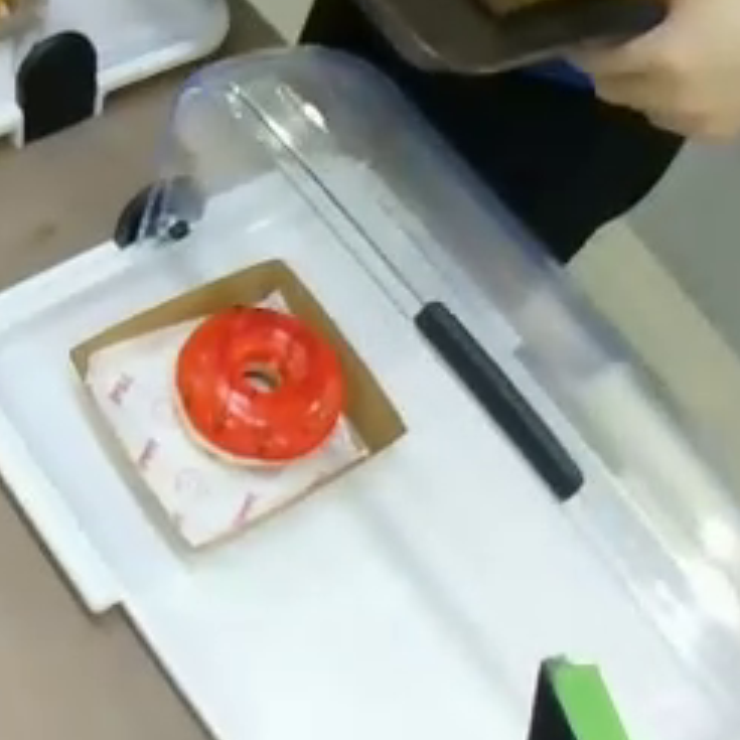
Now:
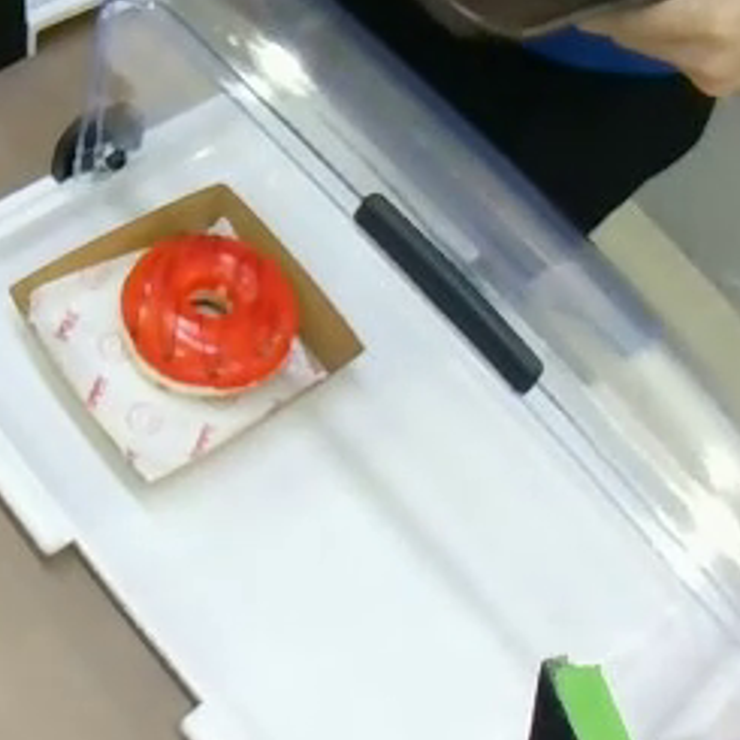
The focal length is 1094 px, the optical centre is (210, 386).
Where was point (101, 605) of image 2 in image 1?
[143, 665]
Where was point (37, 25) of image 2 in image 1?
[105, 87]
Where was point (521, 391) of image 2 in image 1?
[552, 486]
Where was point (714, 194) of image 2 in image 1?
out of view
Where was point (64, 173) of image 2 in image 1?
[128, 239]
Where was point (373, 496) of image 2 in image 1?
[406, 572]
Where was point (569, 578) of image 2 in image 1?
[587, 659]
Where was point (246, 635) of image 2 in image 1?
[279, 699]
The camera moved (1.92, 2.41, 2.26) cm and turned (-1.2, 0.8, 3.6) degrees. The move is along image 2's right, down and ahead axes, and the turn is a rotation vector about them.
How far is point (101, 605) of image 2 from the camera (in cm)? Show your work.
Match in image 1: (143, 665)
Lens distortion: small
Without the rotation = (143, 665) rotated by (1.2, -0.8, -3.6) degrees = (145, 645)
Disparity in x = 145 - 101 = 44 px
Pixels from centre = 145 - 210 = -65 px
Depth = (focal length · move right - pixels from centre · move ahead) / disparity = (1094 · 1.92 - (-65) · 2.26) / 44 = (2100.48 - (-146.9)) / 44 = 2247.38 / 44 = 51.1 cm
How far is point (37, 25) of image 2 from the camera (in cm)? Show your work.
Match in image 1: (105, 87)
Lens distortion: too large to triangulate
Depth ≈ 65.6 cm
